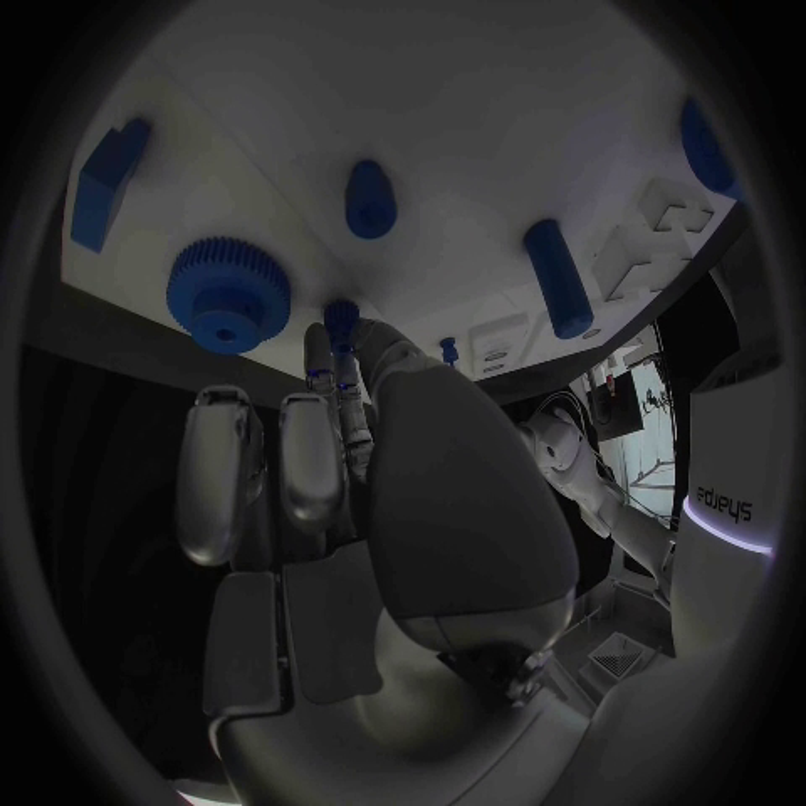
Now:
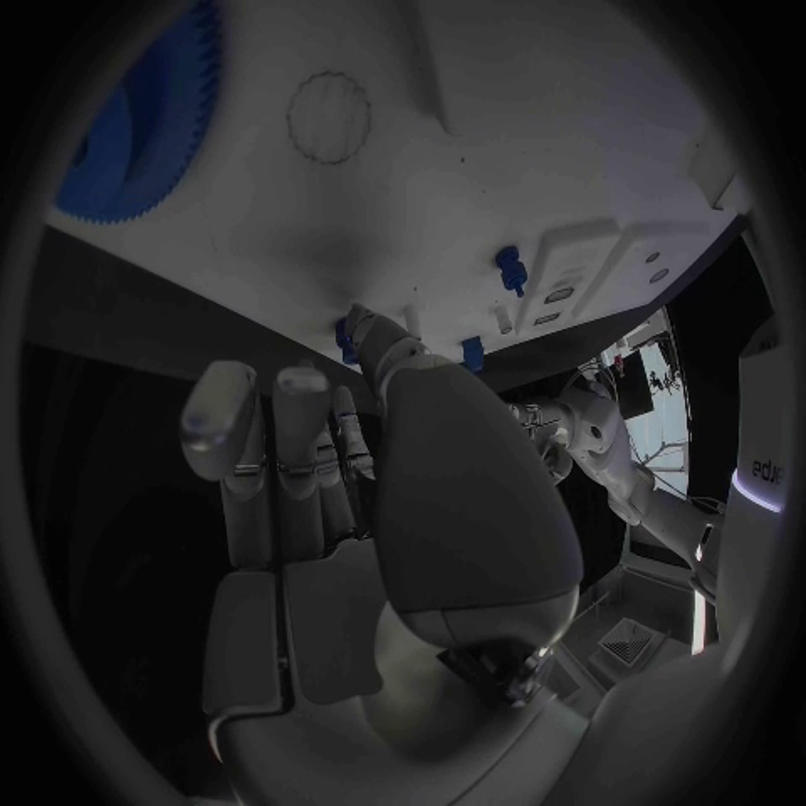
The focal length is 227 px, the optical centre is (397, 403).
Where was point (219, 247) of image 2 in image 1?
[277, 349]
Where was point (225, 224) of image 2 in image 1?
[283, 341]
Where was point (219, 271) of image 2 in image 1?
[275, 357]
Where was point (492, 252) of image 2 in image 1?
[435, 342]
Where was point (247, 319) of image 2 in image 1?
[285, 375]
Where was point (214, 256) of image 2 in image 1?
[273, 351]
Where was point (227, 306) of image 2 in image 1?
[275, 369]
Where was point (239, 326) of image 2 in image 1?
[279, 378]
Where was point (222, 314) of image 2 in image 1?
[270, 372]
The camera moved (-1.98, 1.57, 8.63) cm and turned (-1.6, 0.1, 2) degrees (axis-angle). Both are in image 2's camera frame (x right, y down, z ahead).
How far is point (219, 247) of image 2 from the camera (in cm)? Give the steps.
Match in image 1: (277, 349)
Lens distortion: too large to triangulate
Depth: about 6.4 cm
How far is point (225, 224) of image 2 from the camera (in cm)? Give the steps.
Match in image 1: (283, 341)
Lens distortion: too large to triangulate
Depth: about 5.8 cm
